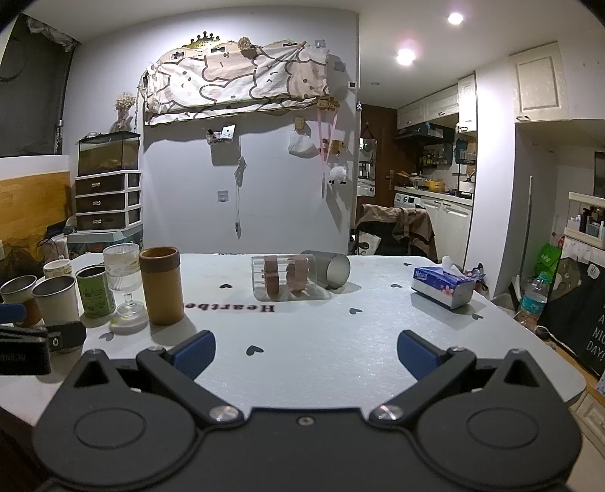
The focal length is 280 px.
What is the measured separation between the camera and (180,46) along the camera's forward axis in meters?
1.050

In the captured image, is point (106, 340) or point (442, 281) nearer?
point (106, 340)

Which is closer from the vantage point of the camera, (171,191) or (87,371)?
(87,371)

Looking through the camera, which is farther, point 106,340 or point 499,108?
point 499,108

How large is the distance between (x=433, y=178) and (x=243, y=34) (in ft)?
9.022

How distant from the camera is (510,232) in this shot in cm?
146.4

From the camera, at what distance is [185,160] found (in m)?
1.262

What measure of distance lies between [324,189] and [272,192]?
0.845 feet

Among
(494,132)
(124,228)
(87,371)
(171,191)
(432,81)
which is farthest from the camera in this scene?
(432,81)

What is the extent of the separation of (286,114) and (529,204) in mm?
1502

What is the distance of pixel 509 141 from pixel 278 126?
4.698 ft

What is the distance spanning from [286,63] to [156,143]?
2.544 ft

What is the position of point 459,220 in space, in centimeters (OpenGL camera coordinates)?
(121.7, 34.7, -203.5)

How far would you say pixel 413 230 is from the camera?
1427 millimetres

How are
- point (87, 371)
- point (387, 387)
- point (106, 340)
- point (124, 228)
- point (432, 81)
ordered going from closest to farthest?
1. point (87, 371)
2. point (387, 387)
3. point (106, 340)
4. point (124, 228)
5. point (432, 81)

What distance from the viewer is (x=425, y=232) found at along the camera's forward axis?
1.425m

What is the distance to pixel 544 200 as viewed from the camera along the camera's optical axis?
4.610 ft

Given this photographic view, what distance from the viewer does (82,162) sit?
1.017 metres

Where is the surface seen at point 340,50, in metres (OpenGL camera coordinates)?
(0.163, 1.101, -1.152)

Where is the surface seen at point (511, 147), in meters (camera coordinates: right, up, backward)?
(1.282, 0.735, -1.335)

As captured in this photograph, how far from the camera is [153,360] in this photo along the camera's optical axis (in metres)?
0.077

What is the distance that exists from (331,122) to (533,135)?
4.529ft

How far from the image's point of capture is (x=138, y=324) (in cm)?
41.3
